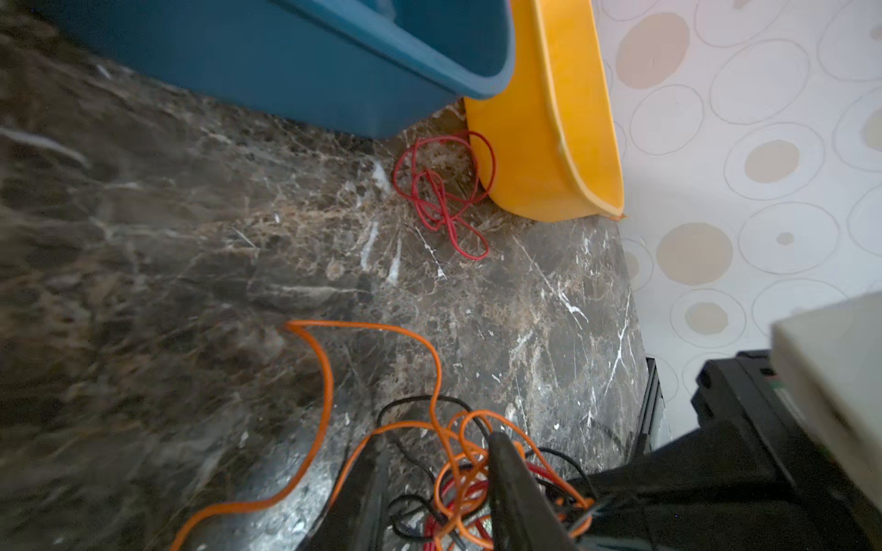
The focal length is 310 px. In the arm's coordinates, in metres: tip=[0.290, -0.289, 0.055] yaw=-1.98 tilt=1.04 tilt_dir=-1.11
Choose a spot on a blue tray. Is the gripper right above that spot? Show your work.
Blue tray: at (286, 71)
Where the gripper would land: (349, 433)
Offset right in the picture ≈ -0.051 m
Offset up in the picture ≈ 0.101 m
Picture right, in the arm's axes = (cos(yaw), sin(yaw)) = (cos(-1.98), sin(-1.98)) = (-0.398, -0.917)
Picture up, in the arm's axes = (-sin(yaw), cos(yaw)) = (0.917, -0.398)
Move = offset right × picture right + offset up × picture up = -0.051 × (-0.398, -0.917) + 0.101 × (0.917, -0.398) = (0.113, 0.007) m
New position = tip + move = (0.290, -0.289) + (0.113, 0.007) = (0.403, -0.282) m
Length of the move = √(0.113² + 0.007²) = 0.113 m
Lined up (within 0.02 m)? 0.113 ≥ 0.02, so no
